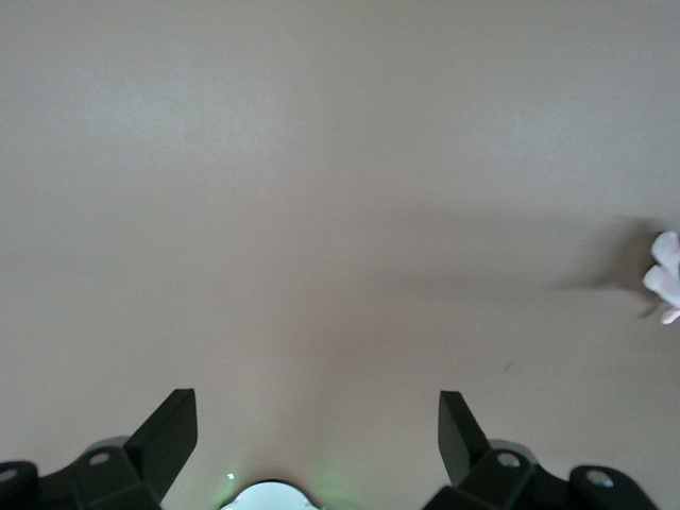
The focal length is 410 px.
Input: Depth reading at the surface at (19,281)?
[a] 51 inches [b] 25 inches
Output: b
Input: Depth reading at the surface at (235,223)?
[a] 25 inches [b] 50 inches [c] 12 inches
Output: a
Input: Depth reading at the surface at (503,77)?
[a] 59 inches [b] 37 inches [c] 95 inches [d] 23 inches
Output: d
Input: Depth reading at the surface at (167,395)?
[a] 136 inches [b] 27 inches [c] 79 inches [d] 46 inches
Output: b
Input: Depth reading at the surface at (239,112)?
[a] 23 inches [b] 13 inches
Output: a
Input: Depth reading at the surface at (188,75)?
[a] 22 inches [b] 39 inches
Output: a
